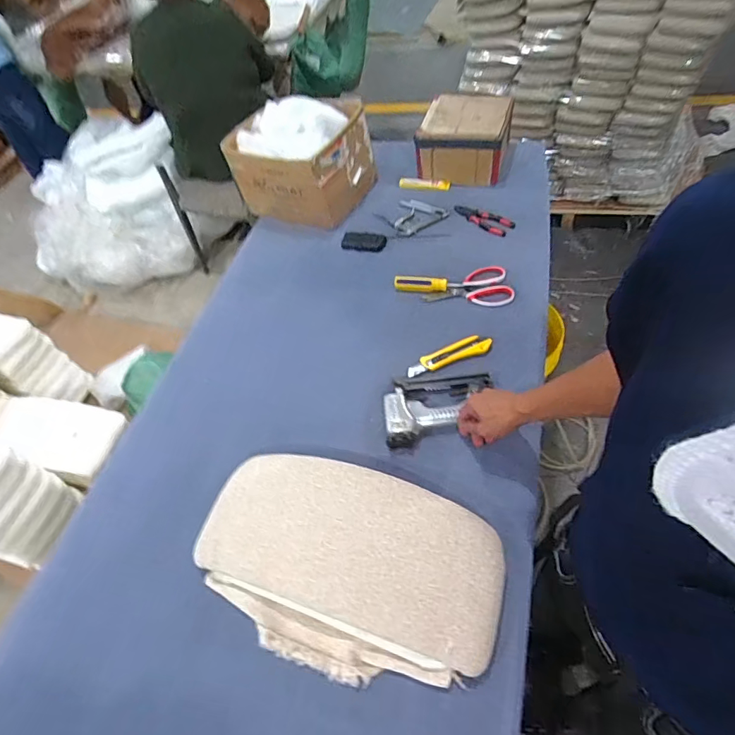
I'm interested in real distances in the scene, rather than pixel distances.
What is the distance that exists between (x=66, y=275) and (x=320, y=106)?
2.04 metres

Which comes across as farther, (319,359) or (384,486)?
(319,359)

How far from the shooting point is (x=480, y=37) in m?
1.61

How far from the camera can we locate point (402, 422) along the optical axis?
2.510 ft

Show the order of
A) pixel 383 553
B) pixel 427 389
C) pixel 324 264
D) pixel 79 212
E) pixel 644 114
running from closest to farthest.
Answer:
1. pixel 383 553
2. pixel 427 389
3. pixel 324 264
4. pixel 644 114
5. pixel 79 212

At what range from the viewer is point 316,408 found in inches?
34.90

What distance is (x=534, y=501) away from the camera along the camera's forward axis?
700 millimetres

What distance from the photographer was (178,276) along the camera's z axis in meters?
2.39

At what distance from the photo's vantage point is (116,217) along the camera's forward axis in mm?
2324

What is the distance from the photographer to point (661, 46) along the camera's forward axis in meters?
1.36

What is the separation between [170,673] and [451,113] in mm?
1268

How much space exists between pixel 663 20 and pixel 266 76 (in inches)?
67.00

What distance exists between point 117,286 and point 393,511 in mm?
2243

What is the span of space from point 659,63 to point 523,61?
425mm

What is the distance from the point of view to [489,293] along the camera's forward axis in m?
0.94

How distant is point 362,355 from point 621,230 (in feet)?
5.50

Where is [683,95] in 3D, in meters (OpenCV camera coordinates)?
(1.030, -0.888, 1.472)

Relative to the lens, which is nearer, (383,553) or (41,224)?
(383,553)

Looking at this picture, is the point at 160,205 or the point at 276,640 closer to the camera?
the point at 276,640

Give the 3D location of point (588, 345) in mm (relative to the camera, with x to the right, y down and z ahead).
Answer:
(823, -83, 1677)

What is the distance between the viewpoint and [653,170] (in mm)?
1772

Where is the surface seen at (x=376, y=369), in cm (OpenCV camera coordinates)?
(1.8, 0.4, 90.1)

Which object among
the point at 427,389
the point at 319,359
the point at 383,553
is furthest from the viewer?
the point at 319,359
